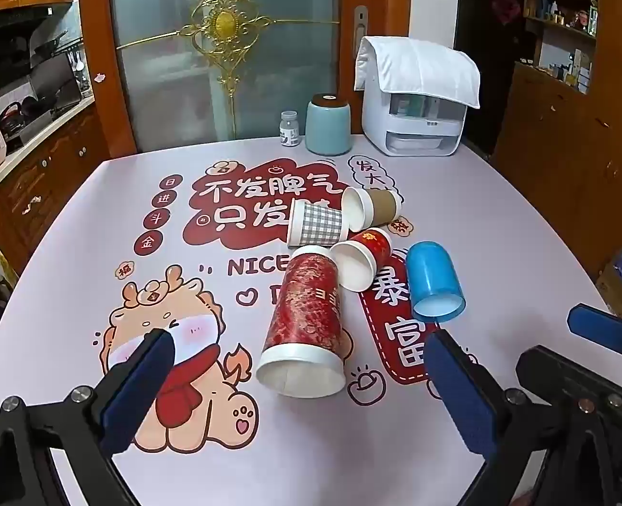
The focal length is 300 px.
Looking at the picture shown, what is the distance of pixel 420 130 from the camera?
656mm

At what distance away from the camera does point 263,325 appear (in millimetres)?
364

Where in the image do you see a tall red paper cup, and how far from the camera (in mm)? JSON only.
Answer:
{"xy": [305, 321], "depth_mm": 285}

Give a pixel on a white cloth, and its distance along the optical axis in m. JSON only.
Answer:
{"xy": [422, 68], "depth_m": 0.542}

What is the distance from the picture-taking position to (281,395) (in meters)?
0.299

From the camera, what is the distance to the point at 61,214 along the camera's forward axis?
1.714ft

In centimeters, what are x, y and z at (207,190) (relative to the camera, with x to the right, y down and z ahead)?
(-21.4, -12.9, 57.9)

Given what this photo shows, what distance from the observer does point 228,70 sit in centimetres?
66.9

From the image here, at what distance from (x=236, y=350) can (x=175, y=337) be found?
0.084 metres

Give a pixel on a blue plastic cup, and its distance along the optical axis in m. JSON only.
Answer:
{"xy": [434, 281], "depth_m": 0.346}

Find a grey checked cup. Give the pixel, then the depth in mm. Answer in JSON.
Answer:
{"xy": [317, 224], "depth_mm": 425}

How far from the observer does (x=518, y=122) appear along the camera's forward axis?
1.673 m

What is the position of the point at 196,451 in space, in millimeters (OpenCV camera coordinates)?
(-117, 210, 242)

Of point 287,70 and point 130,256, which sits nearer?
point 130,256

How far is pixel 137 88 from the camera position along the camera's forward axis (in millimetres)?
633

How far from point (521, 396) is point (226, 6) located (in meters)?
0.864

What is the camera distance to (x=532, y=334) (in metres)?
0.350

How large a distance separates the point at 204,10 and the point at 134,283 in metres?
0.682

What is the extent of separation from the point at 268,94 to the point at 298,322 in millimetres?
701

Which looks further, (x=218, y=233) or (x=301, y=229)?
(x=218, y=233)

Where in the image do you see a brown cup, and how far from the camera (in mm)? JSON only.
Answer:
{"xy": [372, 207], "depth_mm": 459}

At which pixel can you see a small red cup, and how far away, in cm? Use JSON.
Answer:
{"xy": [362, 259], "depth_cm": 37.0}

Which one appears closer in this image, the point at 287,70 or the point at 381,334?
the point at 381,334
